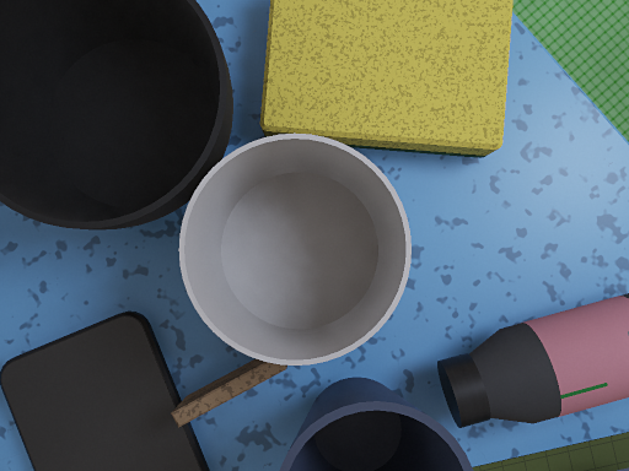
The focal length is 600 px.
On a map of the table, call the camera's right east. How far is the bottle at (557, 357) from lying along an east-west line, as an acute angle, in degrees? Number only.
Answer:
15
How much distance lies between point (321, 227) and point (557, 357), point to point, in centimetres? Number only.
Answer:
12
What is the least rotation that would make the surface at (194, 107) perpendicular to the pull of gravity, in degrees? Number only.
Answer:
0
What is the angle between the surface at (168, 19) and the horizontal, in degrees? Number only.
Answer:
78
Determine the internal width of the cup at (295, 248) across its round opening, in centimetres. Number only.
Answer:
8
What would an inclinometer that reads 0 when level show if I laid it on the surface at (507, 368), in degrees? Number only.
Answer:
34
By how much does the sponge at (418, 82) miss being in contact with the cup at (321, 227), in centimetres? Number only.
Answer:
1
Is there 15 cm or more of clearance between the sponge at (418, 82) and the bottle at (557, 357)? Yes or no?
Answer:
no
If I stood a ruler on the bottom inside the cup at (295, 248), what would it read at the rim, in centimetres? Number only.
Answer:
7
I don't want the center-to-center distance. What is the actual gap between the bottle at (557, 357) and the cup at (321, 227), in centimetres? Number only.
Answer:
4
